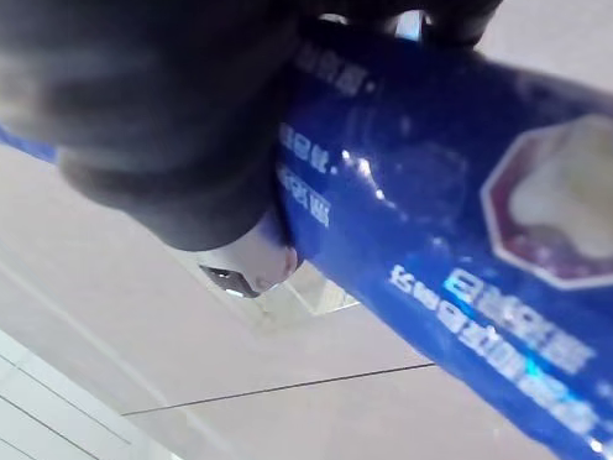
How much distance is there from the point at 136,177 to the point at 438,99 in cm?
5.7

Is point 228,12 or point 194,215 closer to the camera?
point 228,12

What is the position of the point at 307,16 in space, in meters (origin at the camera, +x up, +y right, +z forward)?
(0.043, 0.000, 0.075)

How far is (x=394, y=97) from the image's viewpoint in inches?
2.78

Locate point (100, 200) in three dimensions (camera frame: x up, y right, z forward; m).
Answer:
(0.006, -0.039, 0.070)

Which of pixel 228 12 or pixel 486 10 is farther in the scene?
pixel 486 10

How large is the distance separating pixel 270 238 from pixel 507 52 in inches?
16.98

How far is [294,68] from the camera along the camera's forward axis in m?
0.077

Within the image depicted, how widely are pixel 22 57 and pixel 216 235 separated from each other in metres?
0.045

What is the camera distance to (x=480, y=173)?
0.063m

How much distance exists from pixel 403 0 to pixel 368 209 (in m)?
0.041

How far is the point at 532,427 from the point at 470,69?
6.3 centimetres

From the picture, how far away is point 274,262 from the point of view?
9.6 cm

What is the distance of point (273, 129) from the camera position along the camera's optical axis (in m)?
0.076

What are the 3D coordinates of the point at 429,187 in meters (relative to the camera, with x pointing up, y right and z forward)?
(0.007, 0.021, 0.065)

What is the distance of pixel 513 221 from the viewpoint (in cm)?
5.9

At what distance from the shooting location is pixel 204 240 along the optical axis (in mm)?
81

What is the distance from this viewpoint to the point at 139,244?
2.253ft

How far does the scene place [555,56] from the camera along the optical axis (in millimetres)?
394
